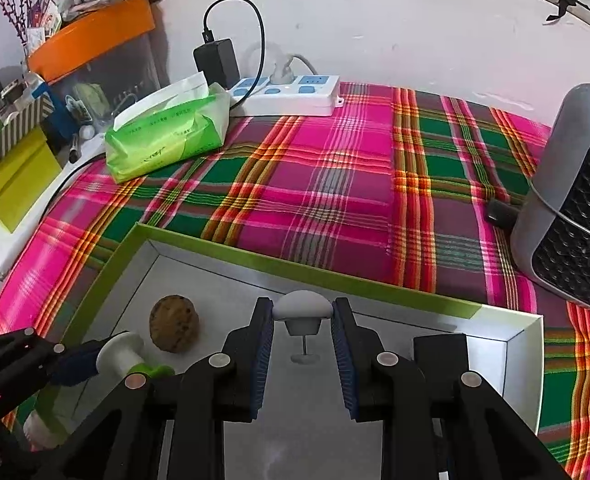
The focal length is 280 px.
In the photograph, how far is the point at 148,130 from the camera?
0.801 ft

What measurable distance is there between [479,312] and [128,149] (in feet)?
1.043

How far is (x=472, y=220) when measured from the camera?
0.582 feet

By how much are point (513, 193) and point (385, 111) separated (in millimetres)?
171

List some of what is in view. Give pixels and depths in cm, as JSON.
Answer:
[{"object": "ball", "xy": [174, 330], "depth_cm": 12.8}, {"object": "plaid cloth", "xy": [346, 185], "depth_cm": 21.0}, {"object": "spool", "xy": [124, 356], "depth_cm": 11.5}, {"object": "tray", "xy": [524, 336], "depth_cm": 9.9}]

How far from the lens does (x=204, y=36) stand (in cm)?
27.5

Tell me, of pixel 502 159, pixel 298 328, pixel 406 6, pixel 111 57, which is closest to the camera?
pixel 298 328

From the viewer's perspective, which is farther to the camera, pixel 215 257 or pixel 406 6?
pixel 406 6

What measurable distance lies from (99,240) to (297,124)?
231 millimetres

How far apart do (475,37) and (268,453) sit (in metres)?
0.474

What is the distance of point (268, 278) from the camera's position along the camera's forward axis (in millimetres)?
149

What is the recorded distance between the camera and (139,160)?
0.794 feet

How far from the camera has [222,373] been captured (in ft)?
0.240

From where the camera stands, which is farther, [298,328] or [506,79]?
[506,79]

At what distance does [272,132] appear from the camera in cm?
27.6

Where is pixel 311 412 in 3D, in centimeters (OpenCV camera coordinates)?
(0.8, 8.3, 11.7)

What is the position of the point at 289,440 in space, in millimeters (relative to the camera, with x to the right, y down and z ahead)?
(-3, 96, 109)

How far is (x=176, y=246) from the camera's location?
16.4 cm
